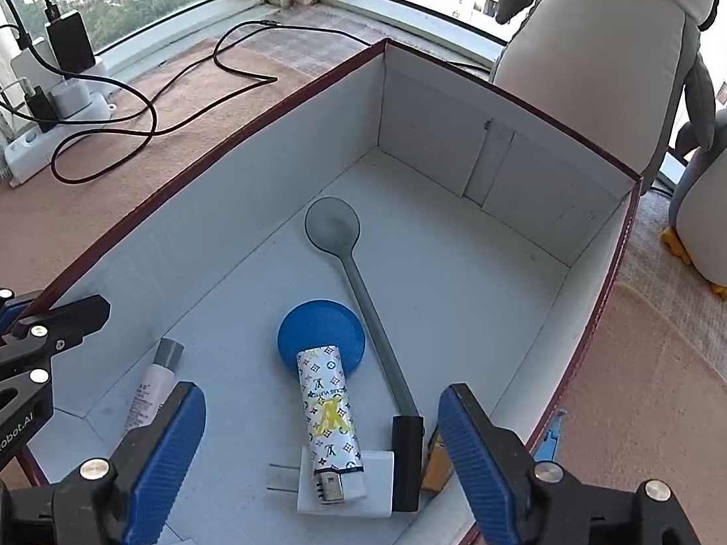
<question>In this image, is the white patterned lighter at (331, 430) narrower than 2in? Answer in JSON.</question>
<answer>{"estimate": true}</answer>
